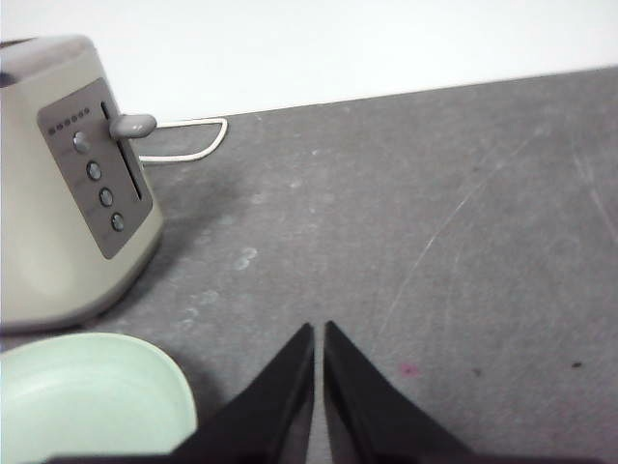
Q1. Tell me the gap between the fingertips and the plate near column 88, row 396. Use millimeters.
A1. Approximately 220 millimeters.

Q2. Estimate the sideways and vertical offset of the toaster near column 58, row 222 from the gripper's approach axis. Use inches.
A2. Move 6.6 inches left and 1.0 inches down.

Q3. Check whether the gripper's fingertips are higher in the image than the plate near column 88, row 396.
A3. Yep.

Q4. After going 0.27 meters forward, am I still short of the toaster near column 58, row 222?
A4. Nope.

